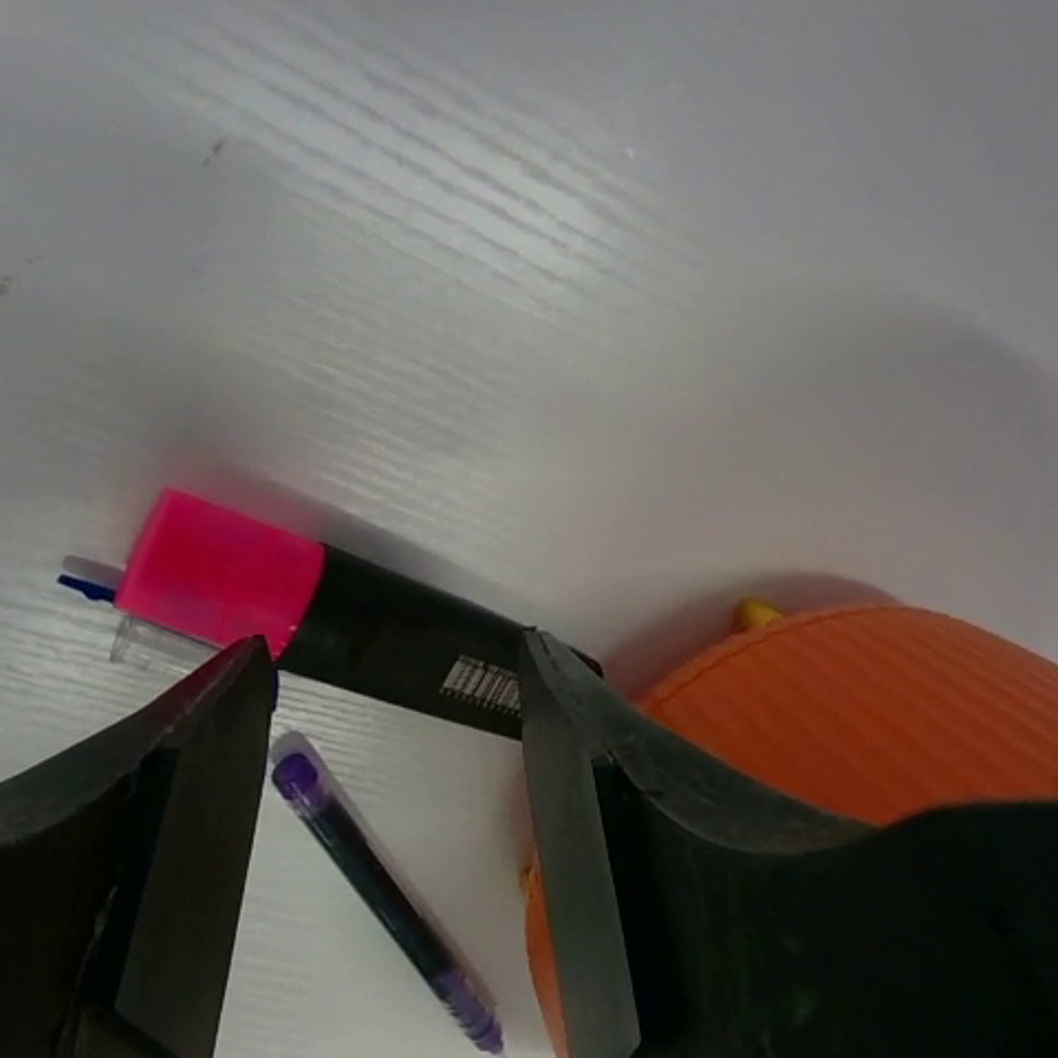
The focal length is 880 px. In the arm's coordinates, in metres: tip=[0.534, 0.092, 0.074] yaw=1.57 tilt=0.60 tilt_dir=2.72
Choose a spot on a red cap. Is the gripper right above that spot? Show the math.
Red cap: at (212, 574)
Where the gripper would land: (362, 587)
Offset right in the picture ≈ -0.028 m
Offset up in the picture ≈ 0.007 m
Picture right, in the arm's axes = (cos(yaw), sin(yaw)) = (cos(1.57), sin(1.57)) = (0.001, 1.000)
Picture up, in the arm's axes = (-sin(yaw), cos(yaw)) = (-1.000, 0.001)
Move = offset right × picture right + offset up × picture up = -0.028 × (0.001, 1.000) + 0.007 × (-1.000, 0.001) = (-0.007, -0.028) m
Goal = tip + move = (0.534, 0.092) + (-0.007, -0.028) = (0.527, 0.064) m
Length of the move = √((-0.007)² + (-0.028)²) = 0.029 m
Lined up (within 0.02 m)? 0.029 ≥ 0.02, so no
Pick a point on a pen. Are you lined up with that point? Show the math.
Pen: at (300, 781)
Where the gripper would land: (362, 587)
Offset right in the picture ≈ -0.014 m
Offset up in the picture ≈ -0.050 m
Picture right, in the arm's axes = (cos(yaw), sin(yaw)) = (cos(1.57), sin(1.57)) = (0.001, 1.000)
Picture up, in the arm's axes = (-sin(yaw), cos(yaw)) = (-1.000, 0.001)
Move = offset right × picture right + offset up × picture up = -0.014 × (0.001, 1.000) + (-0.050) × (-1.000, 0.001) = (0.050, -0.014) m
Goal = tip + move = (0.534, 0.092) + (0.050, -0.014) = (0.584, 0.078) m
Length of the move = √(0.050² + (-0.014)²) = 0.052 m
Lined up (within 0.02 m)? 0.052 ≥ 0.02, so no
